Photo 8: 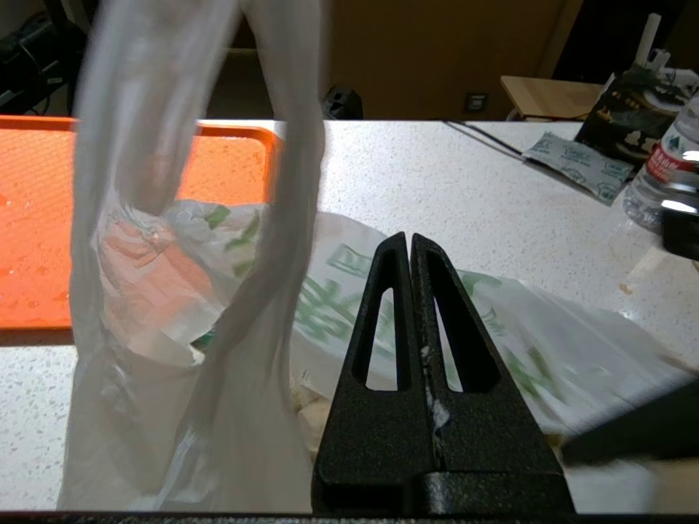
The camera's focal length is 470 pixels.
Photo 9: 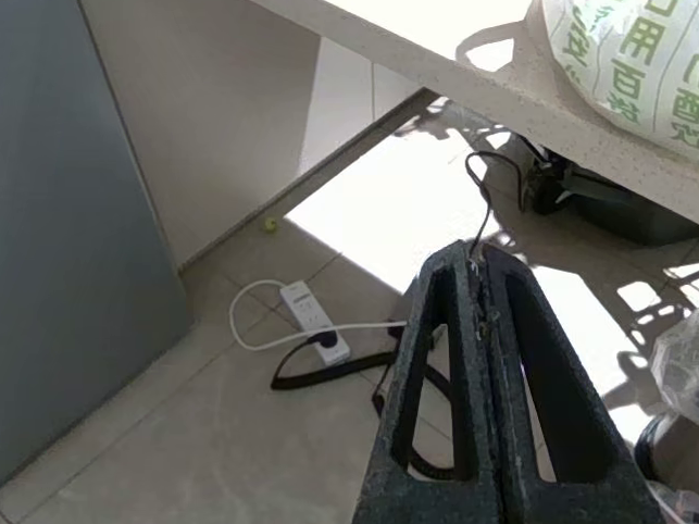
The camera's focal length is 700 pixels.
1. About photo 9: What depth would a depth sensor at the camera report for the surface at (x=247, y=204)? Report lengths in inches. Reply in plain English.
About 58.6 inches.
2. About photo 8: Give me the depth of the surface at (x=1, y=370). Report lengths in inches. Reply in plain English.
The depth is 14.8 inches.
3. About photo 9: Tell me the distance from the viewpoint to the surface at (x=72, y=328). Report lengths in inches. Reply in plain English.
I'd estimate 46.6 inches.
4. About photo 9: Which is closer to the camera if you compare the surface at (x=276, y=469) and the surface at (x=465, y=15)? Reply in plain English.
It's the surface at (x=465, y=15).
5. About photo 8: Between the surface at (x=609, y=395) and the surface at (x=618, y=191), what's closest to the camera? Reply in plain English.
That would be the surface at (x=609, y=395).
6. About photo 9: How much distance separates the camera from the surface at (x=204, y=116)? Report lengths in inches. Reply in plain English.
Its depth is about 50.5 inches.
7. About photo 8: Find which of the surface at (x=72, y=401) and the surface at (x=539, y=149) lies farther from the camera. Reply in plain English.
That would be the surface at (x=539, y=149).
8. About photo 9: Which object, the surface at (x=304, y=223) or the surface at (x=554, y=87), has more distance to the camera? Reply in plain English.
The surface at (x=304, y=223), by depth.
